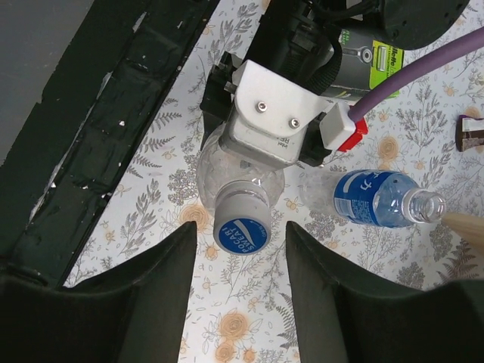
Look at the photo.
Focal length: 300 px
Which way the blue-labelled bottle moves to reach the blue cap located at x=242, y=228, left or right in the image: left.
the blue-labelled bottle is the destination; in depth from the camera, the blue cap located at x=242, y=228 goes farther
